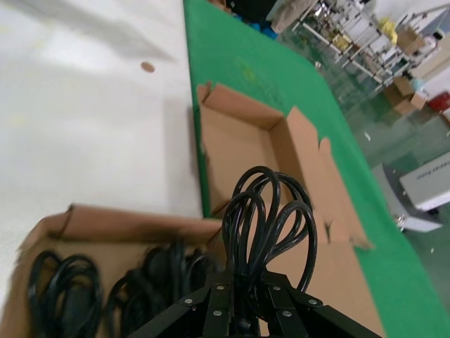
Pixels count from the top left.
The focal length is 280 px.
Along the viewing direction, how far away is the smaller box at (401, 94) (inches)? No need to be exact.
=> That's 187 in.
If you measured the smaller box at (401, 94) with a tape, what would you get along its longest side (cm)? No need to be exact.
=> Best guess, 60 cm.
